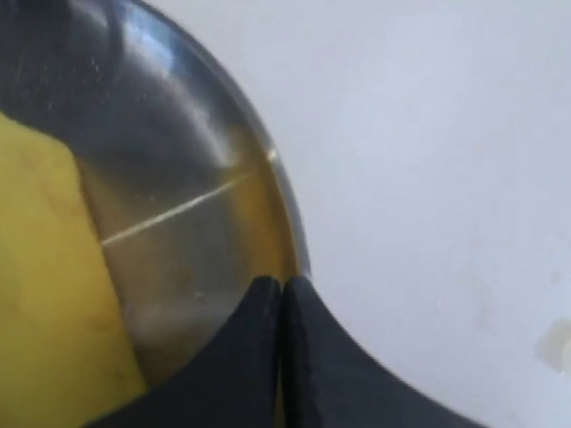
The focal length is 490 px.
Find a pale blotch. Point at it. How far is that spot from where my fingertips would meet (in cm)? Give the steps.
Where the fingertips would meet: pixel (280, 338), depth ≈ 12.0 cm
Pale blotch: pixel (566, 343), depth ≈ 14.5 cm
Ahead = object depth - fingertip depth = 14.5 - 12.0 = 2.5 cm
Right of the fingertips ≈ 8.4 cm
Down from the fingertips ≈ 0.8 cm
Straight-line distance = √(ahead² + right² + down²) = √(2.5² + 8.4² + 0.8²) = 8.8 cm
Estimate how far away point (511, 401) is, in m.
0.14
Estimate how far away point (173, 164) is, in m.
0.17
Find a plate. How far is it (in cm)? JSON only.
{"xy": [186, 181], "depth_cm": 16.4}
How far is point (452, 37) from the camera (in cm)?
17.3
